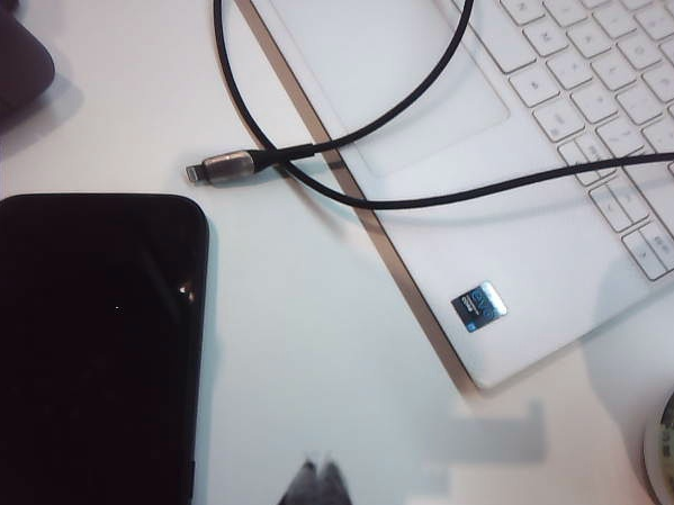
### Between the claim that the black phone at <101, 272> is further left than the white laptop at <554, 83> and the claim that the white laptop at <554, 83> is further left than the black phone at <101, 272>, which is mistaken, the first claim or the second claim?
[a] the second claim
[b] the first claim
[a] the second claim

### If this photo were mirrored left-to-right, would the white laptop at <554, 83> then appear to the right of the black phone at <101, 272>?
[a] no
[b] yes
[a] no

### In top-left-origin pixel coordinates, is the y of the black phone at <101, 272> minus the y of the white laptop at <554, 83> positive or negative?
[a] positive
[b] negative
[a] positive

